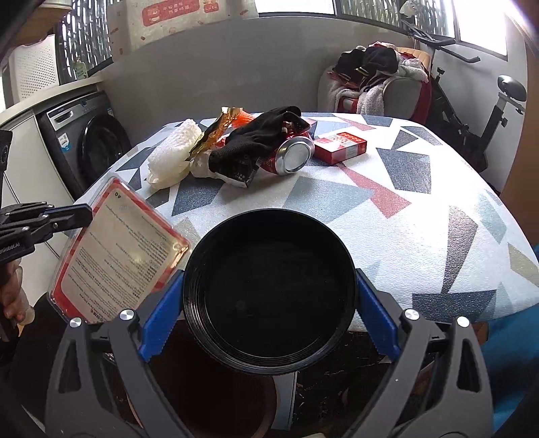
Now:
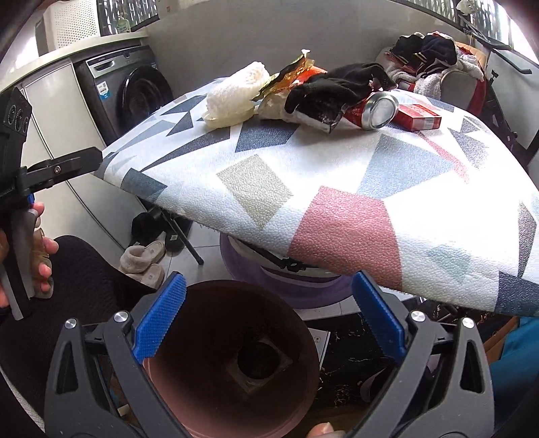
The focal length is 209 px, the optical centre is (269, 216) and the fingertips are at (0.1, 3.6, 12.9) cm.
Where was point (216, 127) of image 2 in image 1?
[158, 189]
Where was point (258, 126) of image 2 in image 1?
[192, 186]
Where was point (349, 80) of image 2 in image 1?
[264, 131]
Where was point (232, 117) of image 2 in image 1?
[170, 178]
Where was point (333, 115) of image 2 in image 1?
[248, 171]
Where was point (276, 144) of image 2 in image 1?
[203, 204]
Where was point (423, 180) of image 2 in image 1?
[335, 217]
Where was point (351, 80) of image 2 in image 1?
[265, 131]
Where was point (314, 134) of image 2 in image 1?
[236, 189]
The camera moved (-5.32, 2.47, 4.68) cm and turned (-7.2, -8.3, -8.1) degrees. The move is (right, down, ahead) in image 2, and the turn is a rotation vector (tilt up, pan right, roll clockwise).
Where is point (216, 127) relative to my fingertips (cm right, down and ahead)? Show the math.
Match in image 1: (158, 189)
Lens distortion: too large to triangulate
Estimated depth ~ 30.2 cm
Right of the camera ~ -8.5 cm
Down from the camera ~ -14.1 cm
From the fingertips = (right, down, depth) - fingertips = (-8.5, -14.1, 30.2) - (0.1, 3.6, 12.9) = (-8.6, -17.7, 17.3) cm
Between the fingers? no
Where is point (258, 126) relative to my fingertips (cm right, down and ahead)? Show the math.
Match in image 1: (192, 186)
Lens distortion: too large to triangulate
Estimated depth ~ 28.2 cm
Right of the camera ~ -1.6 cm
Down from the camera ~ -13.0 cm
From the fingertips = (right, down, depth) - fingertips = (-1.6, -13.0, 28.2) - (0.1, 3.6, 12.9) = (-1.7, -16.6, 15.3) cm
Between the fingers? no
